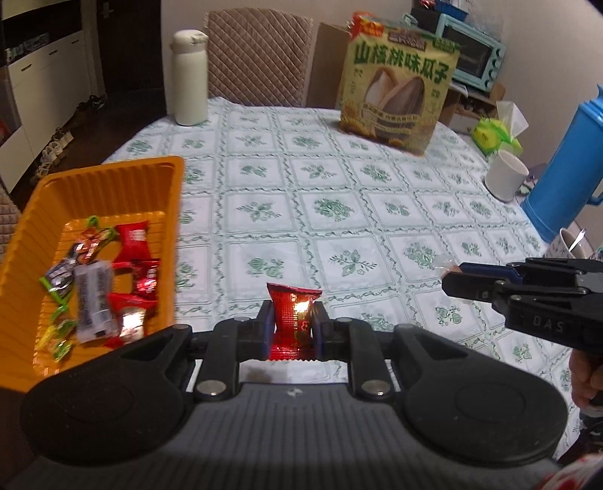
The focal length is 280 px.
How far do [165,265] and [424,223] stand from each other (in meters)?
0.35

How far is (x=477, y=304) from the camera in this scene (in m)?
0.30

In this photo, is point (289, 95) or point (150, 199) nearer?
point (150, 199)

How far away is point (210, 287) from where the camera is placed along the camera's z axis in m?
0.28

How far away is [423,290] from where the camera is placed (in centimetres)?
30.4

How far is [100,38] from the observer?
176.5 cm

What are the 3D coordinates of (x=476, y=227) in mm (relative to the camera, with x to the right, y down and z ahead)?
(303, -18, 397)

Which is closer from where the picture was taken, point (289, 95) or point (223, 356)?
point (223, 356)

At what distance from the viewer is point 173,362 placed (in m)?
0.07

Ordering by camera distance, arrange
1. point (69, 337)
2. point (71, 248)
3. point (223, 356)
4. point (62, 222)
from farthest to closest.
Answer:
point (62, 222) → point (71, 248) → point (69, 337) → point (223, 356)

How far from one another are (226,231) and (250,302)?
9.7 cm

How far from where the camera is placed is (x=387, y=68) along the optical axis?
15.90 inches

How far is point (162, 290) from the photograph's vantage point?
0.644ft

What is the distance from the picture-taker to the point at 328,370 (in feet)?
0.77

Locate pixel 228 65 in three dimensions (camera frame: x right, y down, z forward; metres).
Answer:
(-0.262, -0.690, 0.942)

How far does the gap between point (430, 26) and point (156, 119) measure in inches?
80.66

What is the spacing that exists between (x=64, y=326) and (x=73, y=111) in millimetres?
2725

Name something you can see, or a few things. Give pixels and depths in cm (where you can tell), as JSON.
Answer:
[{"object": "shiny red foil snack packet", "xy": [292, 317]}, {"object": "floral-clothed table", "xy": [339, 211], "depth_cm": 37.2}, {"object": "large green sunflower-seed bag", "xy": [396, 94], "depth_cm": 43.7}, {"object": "ribbed orange plastic tray", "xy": [109, 189], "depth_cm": 29.3}]
